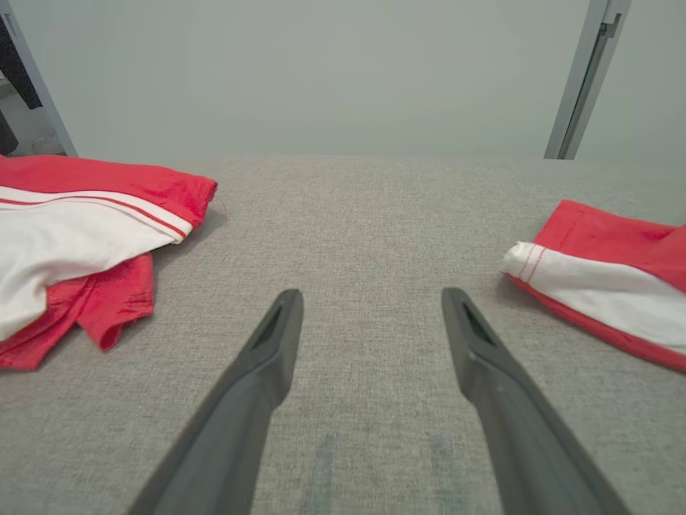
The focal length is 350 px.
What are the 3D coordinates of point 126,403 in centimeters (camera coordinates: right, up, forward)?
(-10.2, -6.9, 17.1)

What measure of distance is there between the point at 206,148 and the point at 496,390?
0.77m

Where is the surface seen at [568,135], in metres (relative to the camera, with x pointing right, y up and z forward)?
(0.441, 0.241, 0.644)

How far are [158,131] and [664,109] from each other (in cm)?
97.0

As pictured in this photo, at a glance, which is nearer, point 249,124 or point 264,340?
point 264,340

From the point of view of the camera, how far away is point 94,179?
0.27 m

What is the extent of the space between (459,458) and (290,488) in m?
0.07

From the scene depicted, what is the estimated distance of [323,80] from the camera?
63.7cm

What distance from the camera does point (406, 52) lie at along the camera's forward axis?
0.59 metres

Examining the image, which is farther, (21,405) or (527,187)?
(527,187)

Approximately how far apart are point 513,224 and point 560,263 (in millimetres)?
97

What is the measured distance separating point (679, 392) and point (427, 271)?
0.469 feet

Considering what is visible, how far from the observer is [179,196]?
27.1 cm

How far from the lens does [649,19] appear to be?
515 mm

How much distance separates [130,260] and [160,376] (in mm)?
86

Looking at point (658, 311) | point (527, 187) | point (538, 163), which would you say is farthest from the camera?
point (538, 163)

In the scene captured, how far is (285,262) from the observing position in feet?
0.79

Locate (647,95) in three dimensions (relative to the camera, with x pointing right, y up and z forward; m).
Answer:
(0.557, 0.300, 0.577)

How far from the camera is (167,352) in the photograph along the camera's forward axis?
0.19 m

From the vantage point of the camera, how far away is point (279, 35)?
23.73 inches

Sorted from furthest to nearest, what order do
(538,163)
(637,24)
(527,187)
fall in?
(637,24) → (538,163) → (527,187)

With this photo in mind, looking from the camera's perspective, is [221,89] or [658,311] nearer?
[658,311]

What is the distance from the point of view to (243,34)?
23.98 inches
